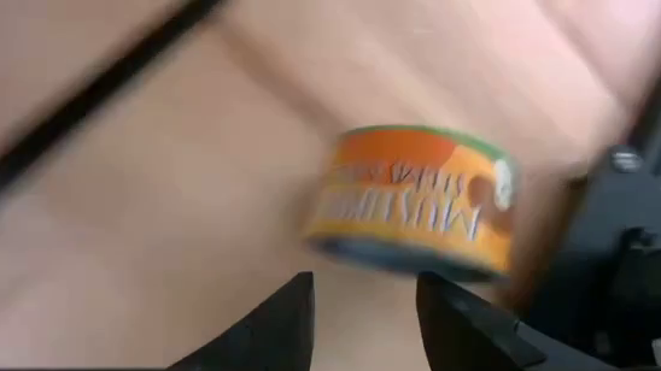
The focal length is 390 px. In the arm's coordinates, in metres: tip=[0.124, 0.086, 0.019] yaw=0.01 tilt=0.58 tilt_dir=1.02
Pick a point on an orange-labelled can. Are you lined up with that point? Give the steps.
Orange-labelled can: at (415, 198)
Spot straight below the gripper: (325, 281)
Offset right in the picture ≈ 0.004 m
Offset up in the picture ≈ 0.023 m
Picture right, in the arm's axes = (cos(yaw), sin(yaw)) = (cos(0.01), sin(0.01)) = (1.000, 0.010)
Picture up, in the arm's axes = (-sin(yaw), cos(yaw)) = (-0.010, 1.000)
Move = offset right × picture right + offset up × picture up = 0.004 × (1.000, 0.010) + 0.023 × (-0.010, 1.000) = (0.004, 0.023) m
Goal = tip + move = (0.124, 0.086) + (0.004, 0.023) = (0.128, 0.109) m
Length of the move = √(0.004² + 0.023²) = 0.023 m
Lined up (within 0.02 m)? 0.023 ≥ 0.02, so no
